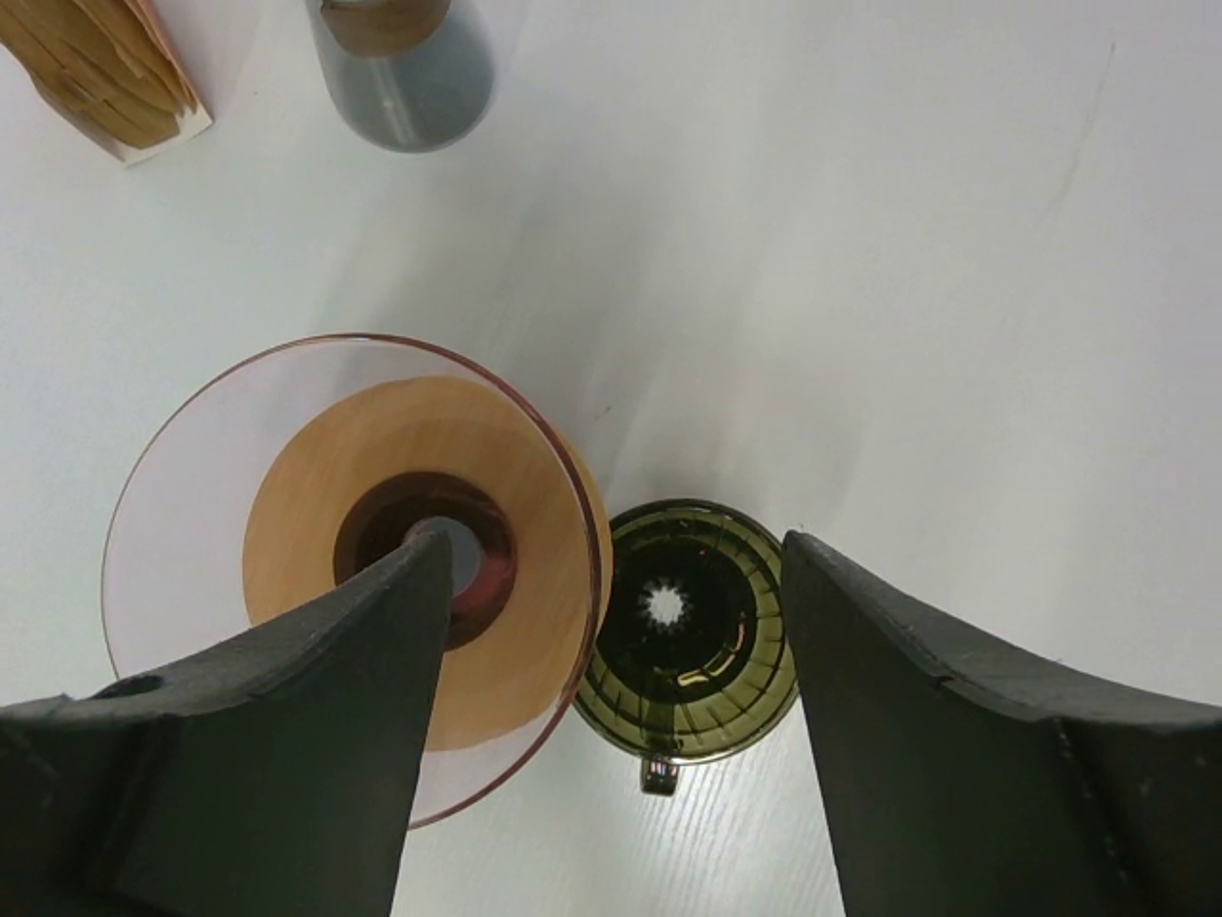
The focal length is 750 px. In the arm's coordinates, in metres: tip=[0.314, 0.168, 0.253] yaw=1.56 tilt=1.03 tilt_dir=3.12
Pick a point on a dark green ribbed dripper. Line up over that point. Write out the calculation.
Dark green ribbed dripper: at (684, 623)
Going straight down, the gripper lands at: (616, 557)
Offset right in the picture ≈ 0.032 m
Offset up in the picture ≈ -0.031 m
Picture right, in the arm's axes = (cos(yaw), sin(yaw)) = (cos(1.56), sin(1.56)) = (0.011, 1.000)
Picture up, in the arm's axes = (-sin(yaw), cos(yaw)) = (-1.000, 0.011)
Move = offset right · picture right + offset up · picture up = 0.032 · (0.011, 1.000) + (-0.031) · (-1.000, 0.011) = (0.031, 0.032) m
Target = tip + move = (0.314, 0.168) + (0.031, 0.032) = (0.345, 0.200) m
Length of the move = √(0.031² + 0.032²) = 0.045 m
Lined up to begin with (within 0.02 m)? 0.045 ≥ 0.02, so no
